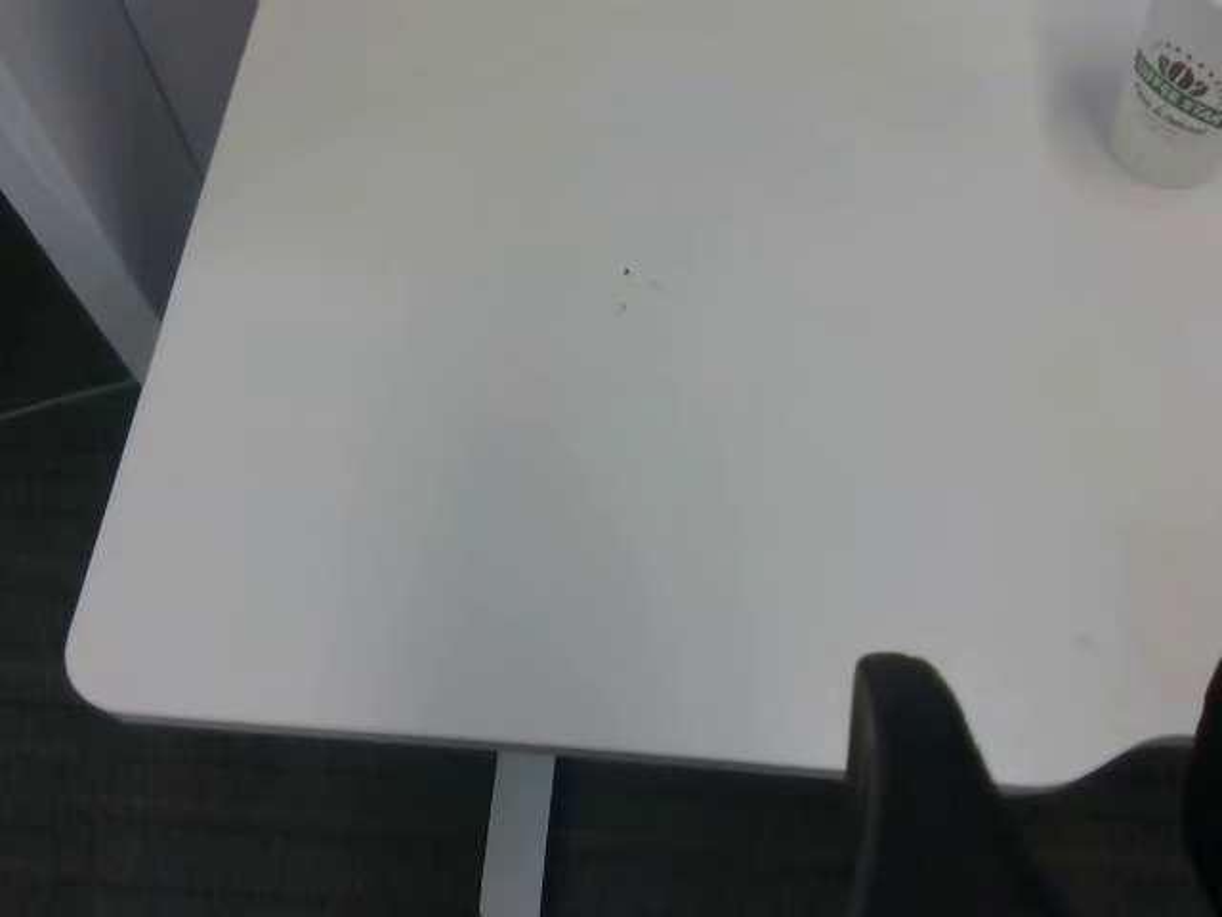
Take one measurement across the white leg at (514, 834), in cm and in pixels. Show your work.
Physical size ≈ 6.2 cm
Edge pixels: (486, 832), (547, 838)
Size in the image = √((547 - 486)² + (838 - 832)²) = 61 px
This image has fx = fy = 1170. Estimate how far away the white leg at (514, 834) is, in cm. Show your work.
Depth = focal length × physical size / size in the image = 1170 × 6.2 / 61 = 118.9 cm
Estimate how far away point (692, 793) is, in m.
1.231
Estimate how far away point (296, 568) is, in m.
0.498
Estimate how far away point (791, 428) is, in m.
0.529
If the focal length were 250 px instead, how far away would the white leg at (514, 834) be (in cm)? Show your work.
Depth = focal length × physical size / size in the image = 250 × 6.2 / 61 = 25.4 cm
